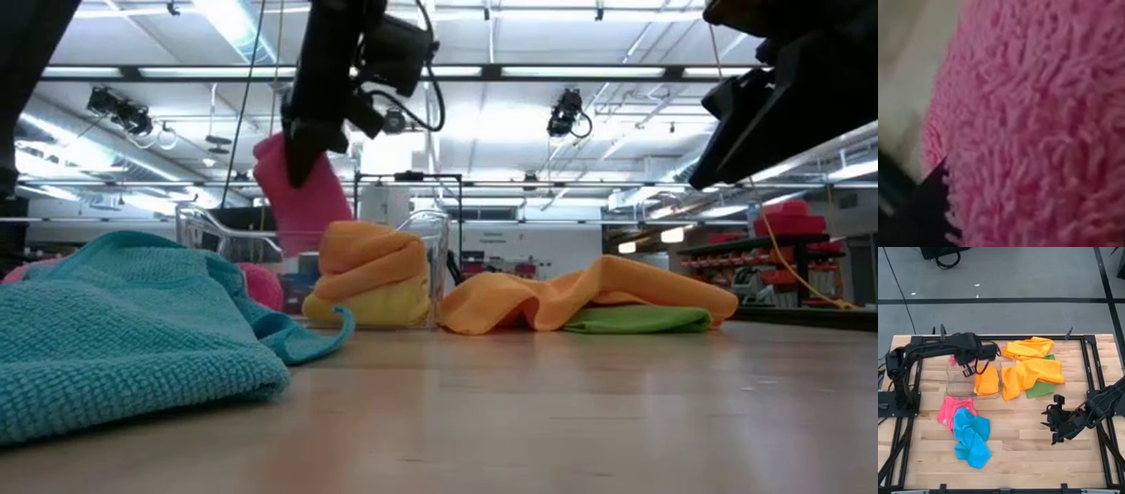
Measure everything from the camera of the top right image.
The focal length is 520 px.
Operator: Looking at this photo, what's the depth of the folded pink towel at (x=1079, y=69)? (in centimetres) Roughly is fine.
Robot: 7
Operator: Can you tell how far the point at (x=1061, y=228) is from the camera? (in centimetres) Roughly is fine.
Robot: 7
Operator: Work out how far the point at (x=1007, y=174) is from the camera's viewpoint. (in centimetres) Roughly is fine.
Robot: 7
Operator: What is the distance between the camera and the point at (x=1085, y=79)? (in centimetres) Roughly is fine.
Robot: 7
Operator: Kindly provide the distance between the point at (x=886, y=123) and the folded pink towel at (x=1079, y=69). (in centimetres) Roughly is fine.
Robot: 31
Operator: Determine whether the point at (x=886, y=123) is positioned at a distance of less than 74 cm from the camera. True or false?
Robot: True.
